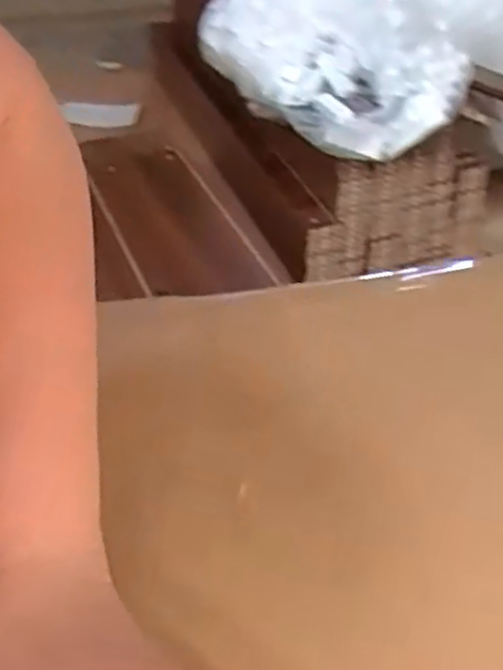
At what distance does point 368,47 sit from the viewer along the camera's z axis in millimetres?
1507

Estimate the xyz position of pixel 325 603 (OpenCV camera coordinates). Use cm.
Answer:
(3.3, 11.4, 33.6)

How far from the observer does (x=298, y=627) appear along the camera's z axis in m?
0.328

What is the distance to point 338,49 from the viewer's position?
5.087 feet

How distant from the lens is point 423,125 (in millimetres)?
1423

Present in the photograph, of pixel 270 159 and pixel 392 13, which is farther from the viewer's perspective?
pixel 270 159

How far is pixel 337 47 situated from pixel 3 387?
1416 millimetres

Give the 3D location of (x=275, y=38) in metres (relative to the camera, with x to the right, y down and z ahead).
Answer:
(0.049, -0.616, 1.465)

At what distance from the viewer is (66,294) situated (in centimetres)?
34.2

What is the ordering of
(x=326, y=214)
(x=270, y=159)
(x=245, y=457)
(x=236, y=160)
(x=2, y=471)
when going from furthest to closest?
1. (x=236, y=160)
2. (x=270, y=159)
3. (x=326, y=214)
4. (x=245, y=457)
5. (x=2, y=471)

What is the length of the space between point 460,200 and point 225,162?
0.679 m

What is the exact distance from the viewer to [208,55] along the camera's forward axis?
5.131 feet

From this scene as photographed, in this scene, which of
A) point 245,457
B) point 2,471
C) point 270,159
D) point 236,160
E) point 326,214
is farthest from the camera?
point 236,160

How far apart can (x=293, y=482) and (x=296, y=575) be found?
0.045 metres

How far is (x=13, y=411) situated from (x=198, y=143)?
1983mm

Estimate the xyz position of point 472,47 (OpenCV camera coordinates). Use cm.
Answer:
(53.4, -69.6, 169.2)

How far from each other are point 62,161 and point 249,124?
1603 mm

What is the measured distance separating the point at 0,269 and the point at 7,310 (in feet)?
0.059

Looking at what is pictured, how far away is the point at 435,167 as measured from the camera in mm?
1646

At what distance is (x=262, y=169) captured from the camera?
1849 millimetres

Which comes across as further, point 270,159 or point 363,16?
point 270,159

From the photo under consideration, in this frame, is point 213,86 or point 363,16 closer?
point 363,16

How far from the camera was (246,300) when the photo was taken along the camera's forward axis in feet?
1.458
